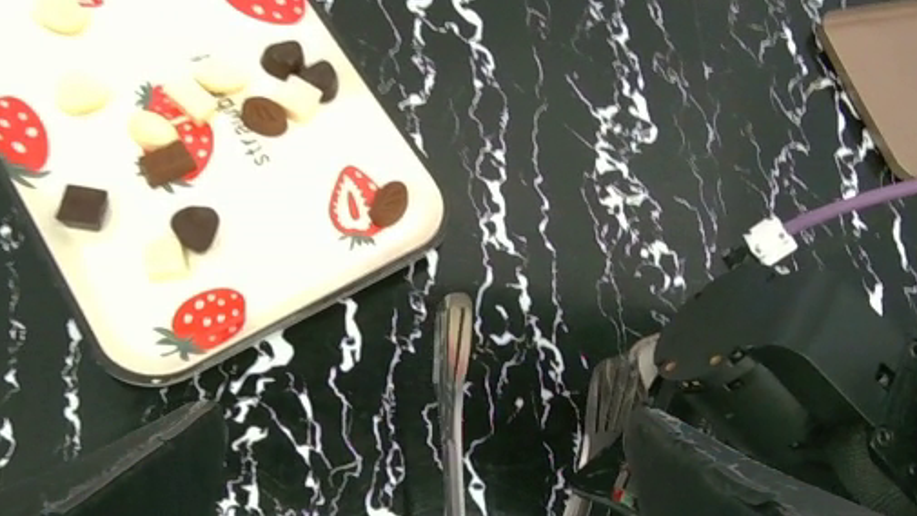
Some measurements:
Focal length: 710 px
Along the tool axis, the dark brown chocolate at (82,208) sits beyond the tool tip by 29 cm.
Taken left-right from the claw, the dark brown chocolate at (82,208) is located 23 cm left.
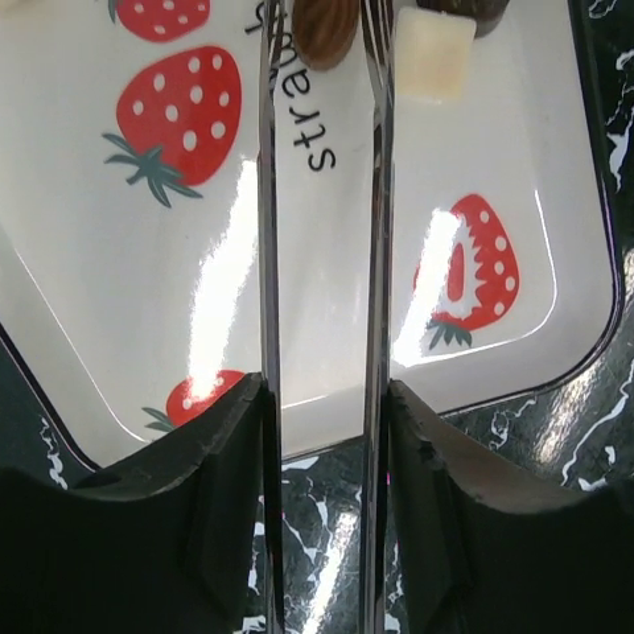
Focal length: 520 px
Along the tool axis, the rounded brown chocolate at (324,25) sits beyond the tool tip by 11 cm.
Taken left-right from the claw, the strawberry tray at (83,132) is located 10 cm left.
